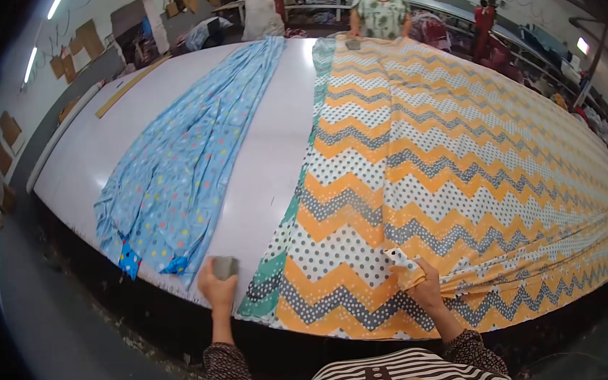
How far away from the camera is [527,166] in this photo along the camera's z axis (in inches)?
25.20

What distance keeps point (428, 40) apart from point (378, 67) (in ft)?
7.283

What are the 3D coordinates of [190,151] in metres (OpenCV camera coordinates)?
(-0.482, -0.164, 0.844)

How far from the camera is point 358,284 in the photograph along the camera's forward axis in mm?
511

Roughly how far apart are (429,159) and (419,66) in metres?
0.722

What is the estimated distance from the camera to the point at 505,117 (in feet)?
2.768

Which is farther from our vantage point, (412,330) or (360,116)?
(360,116)

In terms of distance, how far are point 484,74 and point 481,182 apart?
3.546 feet

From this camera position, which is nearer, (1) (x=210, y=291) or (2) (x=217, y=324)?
(2) (x=217, y=324)

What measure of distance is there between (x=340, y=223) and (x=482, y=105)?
1.097 meters

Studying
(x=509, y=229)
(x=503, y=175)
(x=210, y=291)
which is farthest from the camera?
(x=503, y=175)

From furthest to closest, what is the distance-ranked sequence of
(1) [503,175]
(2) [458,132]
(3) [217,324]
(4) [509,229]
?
(2) [458,132] → (1) [503,175] → (4) [509,229] → (3) [217,324]

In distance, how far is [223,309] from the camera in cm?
43.2

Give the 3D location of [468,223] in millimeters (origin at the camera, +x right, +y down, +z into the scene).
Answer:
(503, 101, 545)

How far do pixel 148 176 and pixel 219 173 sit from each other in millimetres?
379

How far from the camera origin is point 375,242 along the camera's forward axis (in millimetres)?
567

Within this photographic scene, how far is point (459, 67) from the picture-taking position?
1.016 m

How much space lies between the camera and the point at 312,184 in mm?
685

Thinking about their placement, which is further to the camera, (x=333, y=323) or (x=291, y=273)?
(x=291, y=273)

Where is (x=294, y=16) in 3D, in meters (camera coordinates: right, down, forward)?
(-0.326, -3.995, 3.987)

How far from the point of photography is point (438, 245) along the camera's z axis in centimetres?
50.5

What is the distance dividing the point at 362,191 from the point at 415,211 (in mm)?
174

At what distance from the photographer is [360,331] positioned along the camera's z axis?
443 mm
